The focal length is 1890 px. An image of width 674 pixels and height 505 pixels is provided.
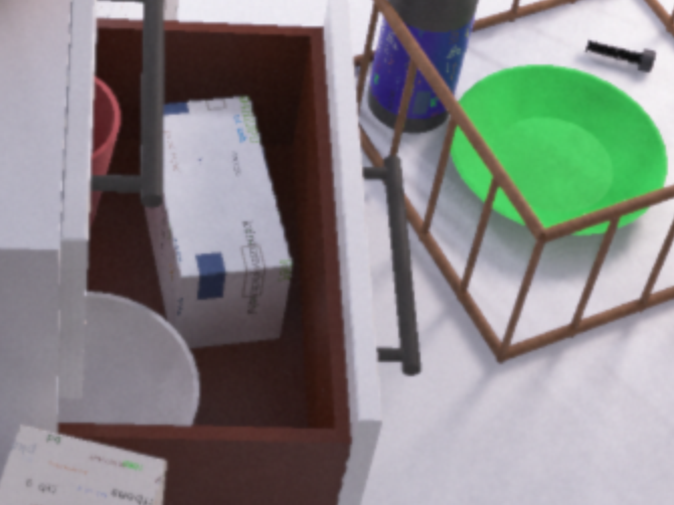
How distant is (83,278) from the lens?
0.830 meters

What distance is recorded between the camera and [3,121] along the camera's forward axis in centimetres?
82.4

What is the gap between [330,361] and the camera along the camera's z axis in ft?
3.236

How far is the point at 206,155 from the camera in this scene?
109.5 cm

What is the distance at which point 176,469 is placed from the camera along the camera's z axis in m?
0.971

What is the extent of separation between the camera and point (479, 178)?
1205 mm

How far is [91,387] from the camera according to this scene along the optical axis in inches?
42.22

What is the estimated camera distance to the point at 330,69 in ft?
3.565
